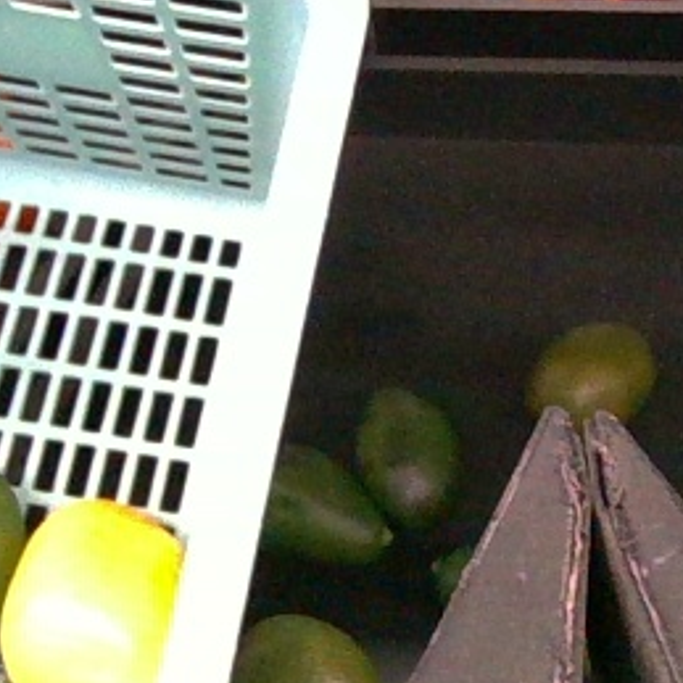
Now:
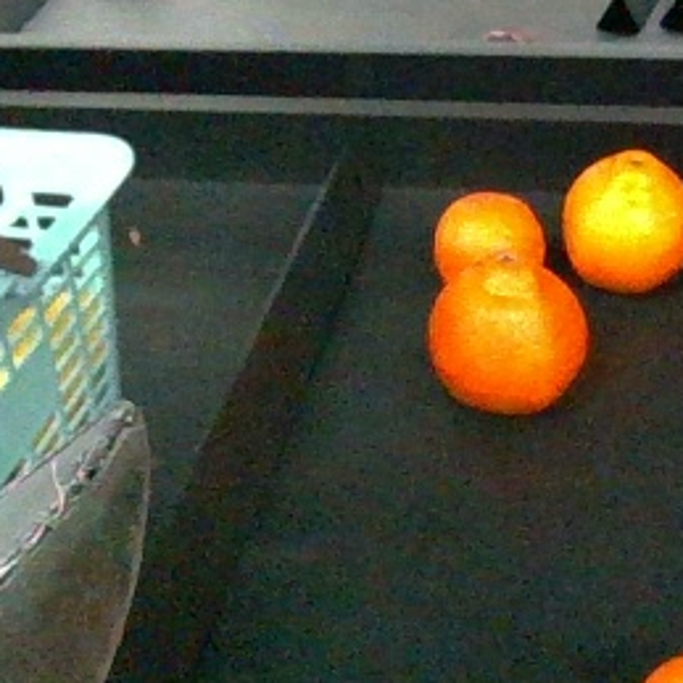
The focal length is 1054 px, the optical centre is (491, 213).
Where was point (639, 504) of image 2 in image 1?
hidden
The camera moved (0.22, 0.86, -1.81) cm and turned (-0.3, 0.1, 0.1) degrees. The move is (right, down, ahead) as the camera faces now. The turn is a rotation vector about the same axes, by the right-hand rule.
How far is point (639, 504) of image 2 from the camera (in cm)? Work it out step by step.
Match in image 1: hidden, so can't triangulate
Depth by eye ~ 59.9 cm
